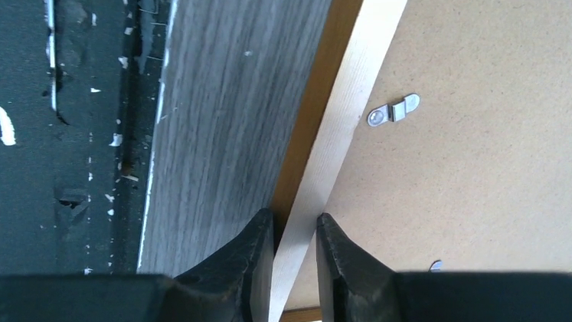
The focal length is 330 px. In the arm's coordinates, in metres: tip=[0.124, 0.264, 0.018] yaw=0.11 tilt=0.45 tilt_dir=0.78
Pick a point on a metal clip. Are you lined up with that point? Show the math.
Metal clip: at (390, 113)
Going straight down, the gripper lands at: (294, 219)
Error right in the image ≈ 0.045 m
Error up in the image ≈ 0.042 m
Image right, in the arm's axes = (cos(yaw), sin(yaw)) = (cos(0.11), sin(0.11)) = (0.994, 0.110)
Image up, in the arm's axes = (-sin(yaw), cos(yaw)) = (-0.110, 0.994)
Move = error right * image right + error up * image up = 0.045 * (0.994, 0.110) + 0.042 * (-0.110, 0.994) = (0.040, 0.047) m
Goal = tip + move = (0.124, 0.264) + (0.040, 0.047) = (0.164, 0.311) m
Distance to move = sqrt(0.040^2 + 0.047^2) = 0.062 m
Lined up (within 0.02 m)? 0.062 >= 0.02, so no
